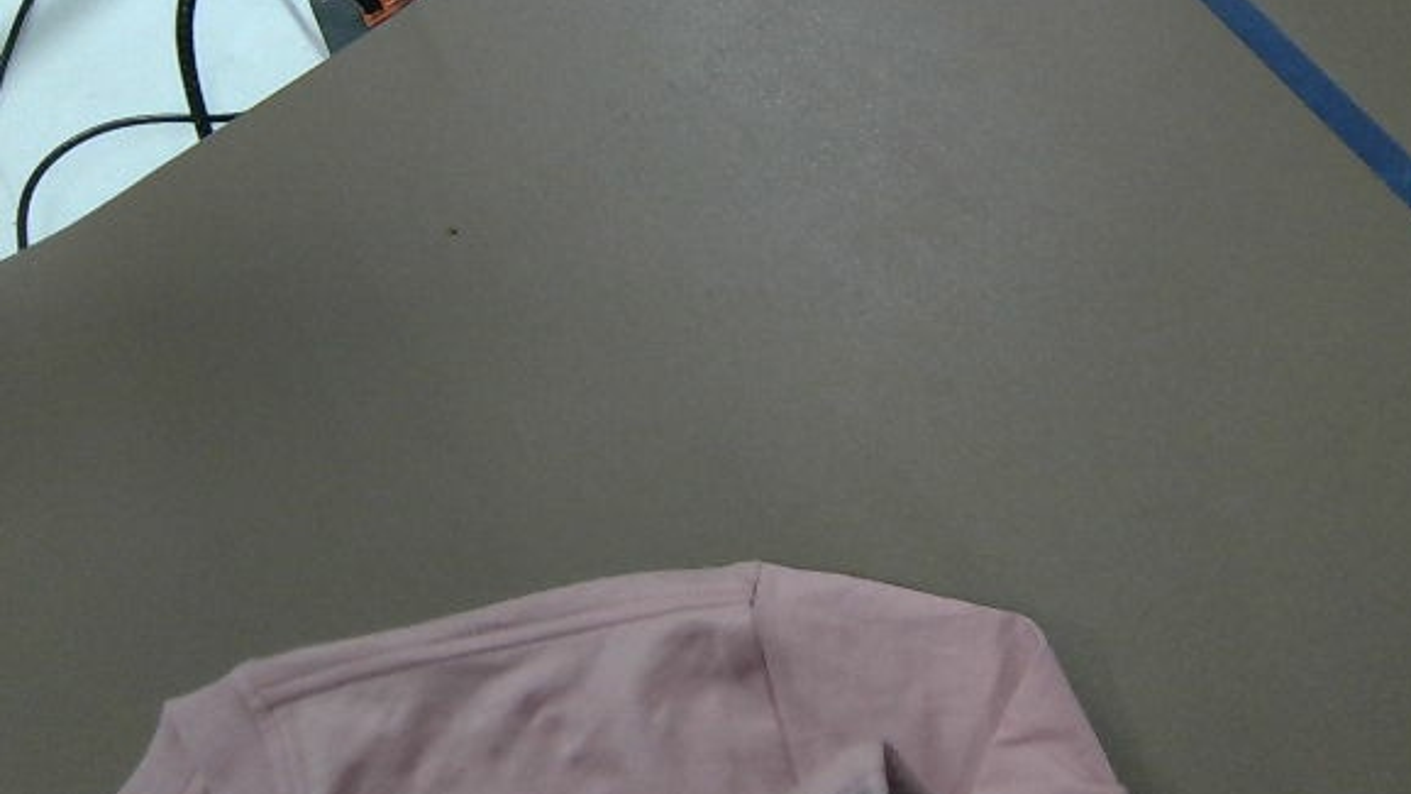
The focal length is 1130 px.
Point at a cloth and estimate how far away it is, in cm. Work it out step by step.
Location: (692, 709)
Endpoints: (167, 707), (1077, 707)
Apparent span = 1077 - 167 = 910 px
True span ≈ 22.4 cm
Distance = focal length · true span / apparent span = 1130 · 22.4 / 910 = 27.8 cm
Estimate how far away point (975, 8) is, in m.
0.326
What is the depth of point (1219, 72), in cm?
30.8
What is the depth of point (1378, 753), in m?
0.243
